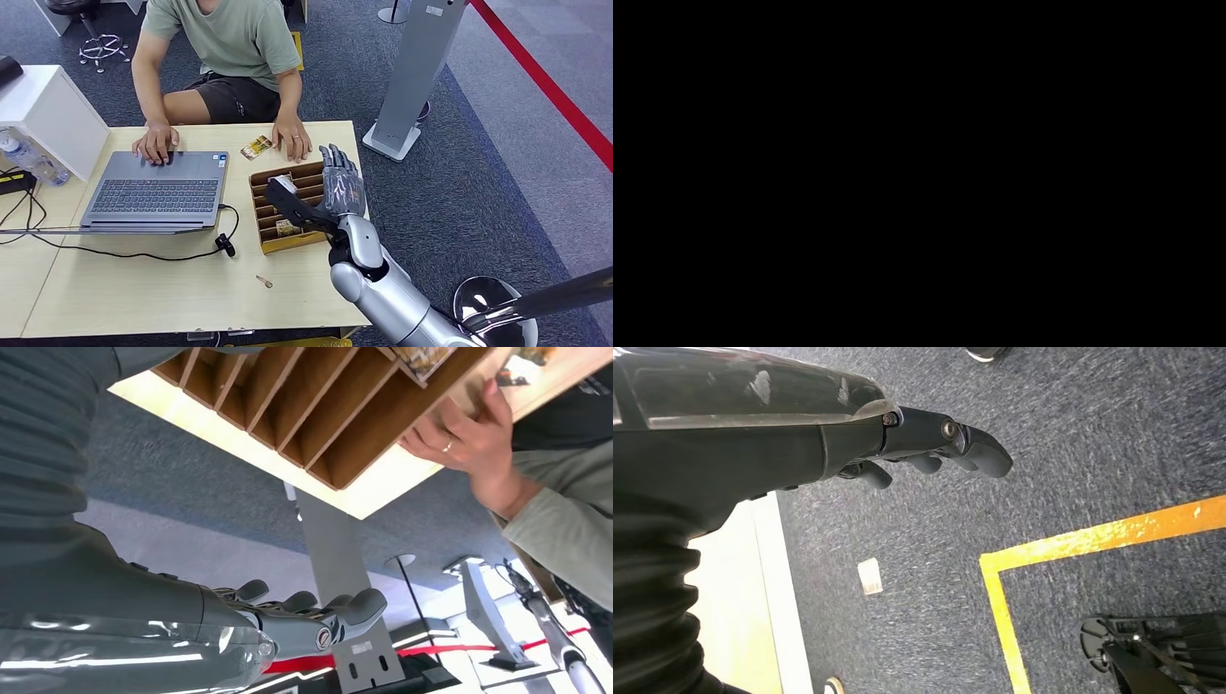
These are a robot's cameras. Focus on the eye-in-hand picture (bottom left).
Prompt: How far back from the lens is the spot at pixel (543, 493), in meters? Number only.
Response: 0.522

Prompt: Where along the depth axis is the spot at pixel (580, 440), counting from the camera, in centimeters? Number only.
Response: 50.7

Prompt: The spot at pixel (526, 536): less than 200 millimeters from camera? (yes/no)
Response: No

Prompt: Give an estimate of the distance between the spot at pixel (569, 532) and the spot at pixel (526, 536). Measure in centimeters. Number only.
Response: 5.7

